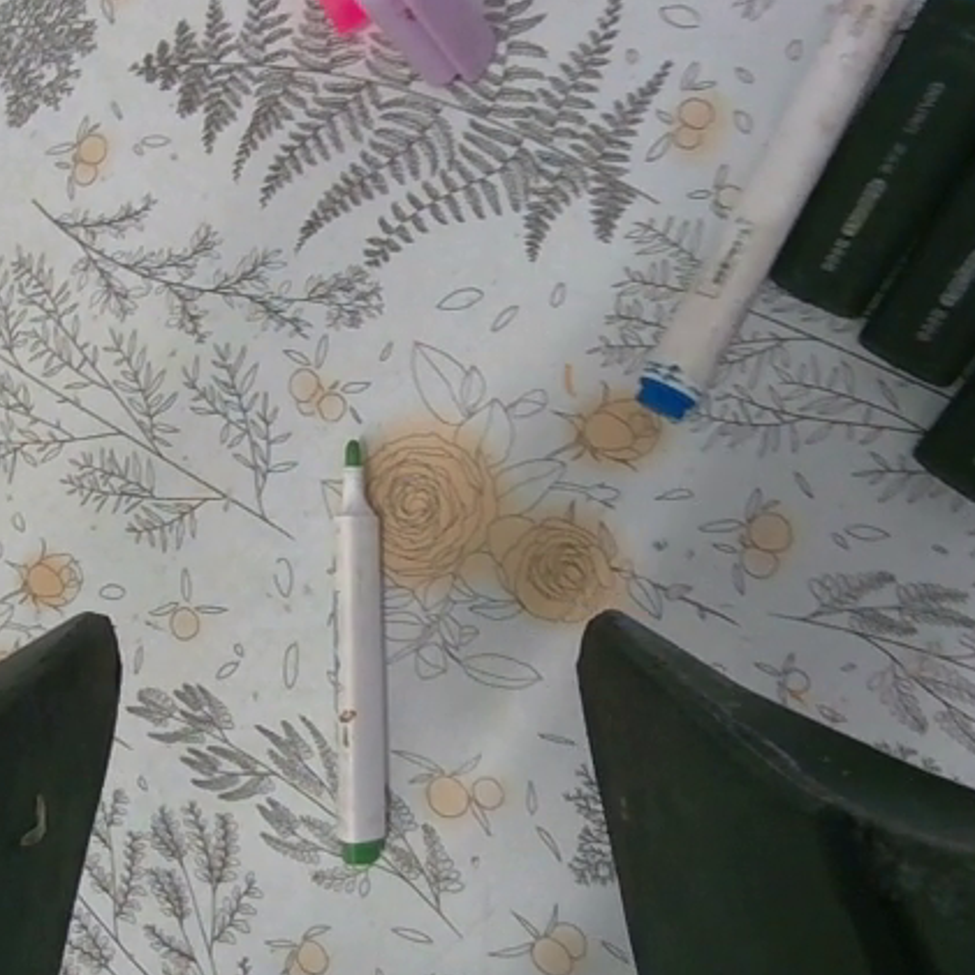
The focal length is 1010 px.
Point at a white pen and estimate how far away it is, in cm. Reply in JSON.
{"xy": [360, 545], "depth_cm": 26.8}
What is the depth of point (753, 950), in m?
0.09
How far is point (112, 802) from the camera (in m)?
0.30
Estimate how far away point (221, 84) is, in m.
0.30
